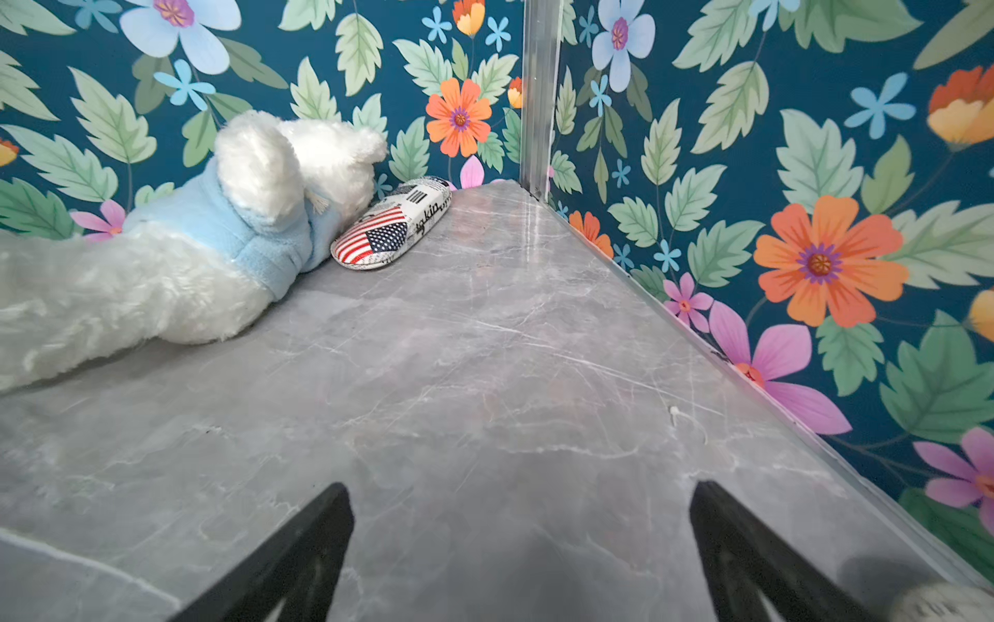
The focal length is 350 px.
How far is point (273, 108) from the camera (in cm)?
35.1
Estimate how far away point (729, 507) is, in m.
0.078
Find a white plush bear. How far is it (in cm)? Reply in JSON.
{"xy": [162, 269], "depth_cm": 21.1}
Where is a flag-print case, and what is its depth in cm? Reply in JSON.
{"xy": [393, 225], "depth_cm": 33.9}
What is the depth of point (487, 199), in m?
0.458
